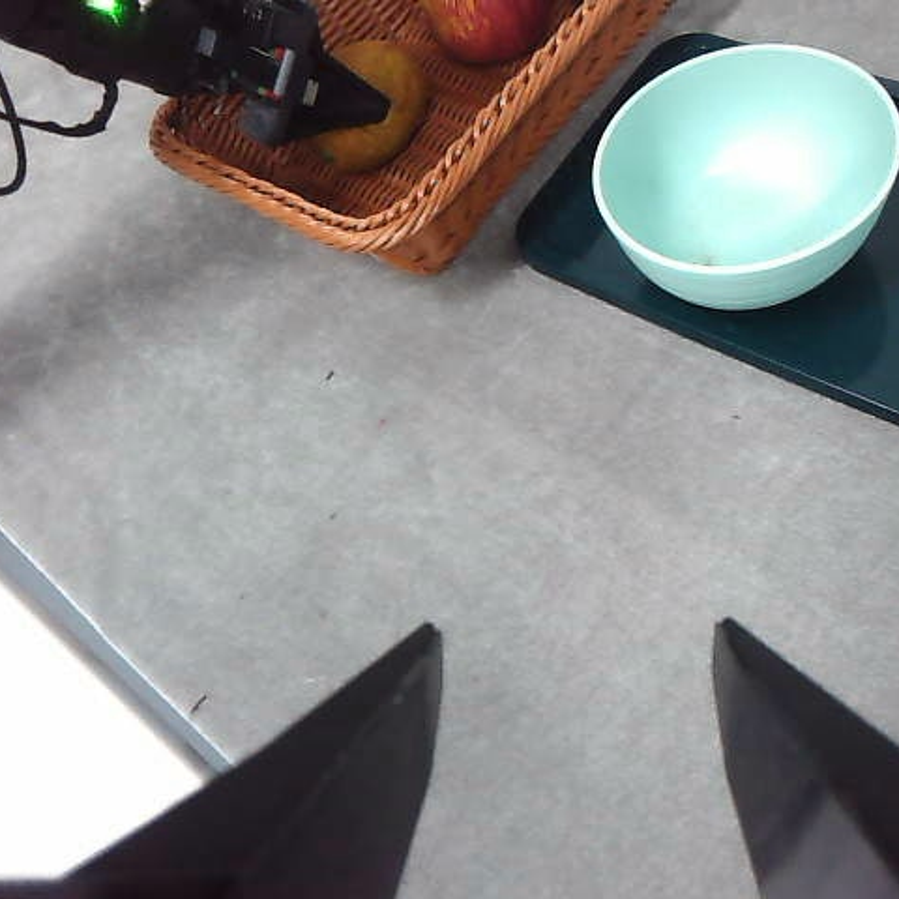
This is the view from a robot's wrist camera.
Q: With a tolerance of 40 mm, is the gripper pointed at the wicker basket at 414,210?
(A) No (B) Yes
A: (A) No
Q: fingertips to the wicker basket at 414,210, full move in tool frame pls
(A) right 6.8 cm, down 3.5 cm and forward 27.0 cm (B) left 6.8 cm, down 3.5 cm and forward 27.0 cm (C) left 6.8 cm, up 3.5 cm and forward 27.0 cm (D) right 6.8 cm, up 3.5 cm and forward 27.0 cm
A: (C) left 6.8 cm, up 3.5 cm and forward 27.0 cm
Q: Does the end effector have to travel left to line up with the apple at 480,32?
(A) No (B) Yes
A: (B) Yes
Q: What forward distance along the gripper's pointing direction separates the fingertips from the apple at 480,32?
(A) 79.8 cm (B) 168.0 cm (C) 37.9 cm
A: (C) 37.9 cm
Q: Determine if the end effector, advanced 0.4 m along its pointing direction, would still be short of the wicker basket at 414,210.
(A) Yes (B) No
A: (B) No
